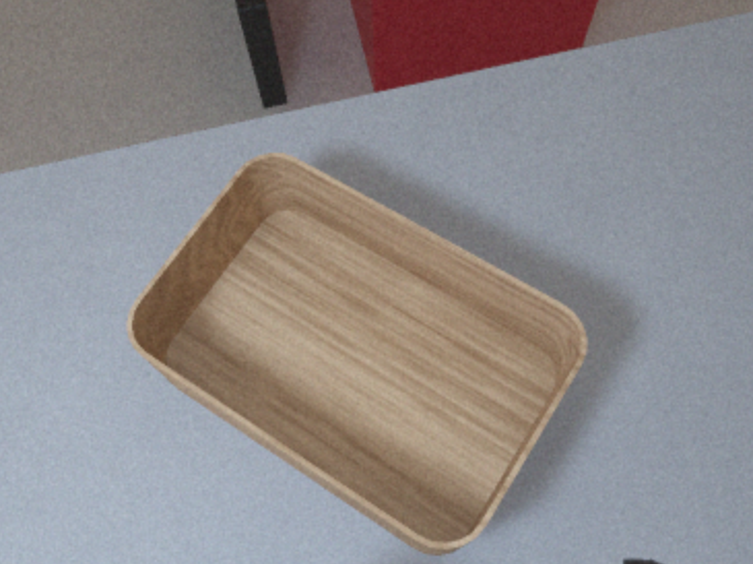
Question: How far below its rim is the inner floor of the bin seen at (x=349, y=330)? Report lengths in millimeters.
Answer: 68

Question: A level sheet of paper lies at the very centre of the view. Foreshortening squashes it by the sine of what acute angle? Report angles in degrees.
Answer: 66

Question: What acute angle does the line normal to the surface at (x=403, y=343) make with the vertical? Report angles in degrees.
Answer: 0

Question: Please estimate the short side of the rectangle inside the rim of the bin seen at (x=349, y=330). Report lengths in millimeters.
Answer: 151

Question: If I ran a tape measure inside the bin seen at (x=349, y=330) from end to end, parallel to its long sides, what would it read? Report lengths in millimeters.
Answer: 233

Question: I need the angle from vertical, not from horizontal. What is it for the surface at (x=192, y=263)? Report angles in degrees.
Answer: 0

